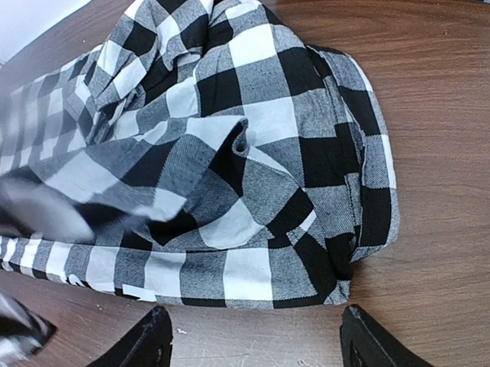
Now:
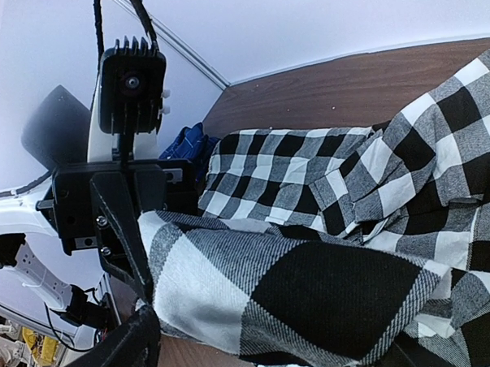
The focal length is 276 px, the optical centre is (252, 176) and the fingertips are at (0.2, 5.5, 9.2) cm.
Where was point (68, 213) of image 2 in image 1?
out of view
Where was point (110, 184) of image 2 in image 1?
out of view
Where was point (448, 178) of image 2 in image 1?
[168, 47]
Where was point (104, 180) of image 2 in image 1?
out of view
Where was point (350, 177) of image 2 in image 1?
[92, 82]
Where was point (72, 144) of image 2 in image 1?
out of view
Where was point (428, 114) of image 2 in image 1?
[144, 5]
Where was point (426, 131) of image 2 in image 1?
[144, 19]
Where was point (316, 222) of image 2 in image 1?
[76, 134]
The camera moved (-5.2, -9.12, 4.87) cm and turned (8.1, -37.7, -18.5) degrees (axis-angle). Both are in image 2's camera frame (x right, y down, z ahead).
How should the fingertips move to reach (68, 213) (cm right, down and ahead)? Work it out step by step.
In image 1: out of view, so can't triangulate
Estimated depth ≈ 15.3 cm
Right of the camera ≈ -12.1 cm
Down from the camera ≈ 2.4 cm
Offset = (right, down, depth) − fingertips = (-12.1, 2.4, 15.3) − (0.2, 5.5, 9.2) = (-12.3, -3.1, 6.1) cm
Between the fingers? no
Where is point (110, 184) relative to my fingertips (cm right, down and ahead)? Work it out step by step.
In image 1: out of view, so can't triangulate
Estimated depth ≈ 13.9 cm
Right of the camera ≈ -7.8 cm
Down from the camera ≈ 0.5 cm
Offset = (right, down, depth) − fingertips = (-7.8, 0.5, 13.9) − (0.2, 5.5, 9.2) = (-8.0, -5.0, 4.7) cm
Between the fingers? no
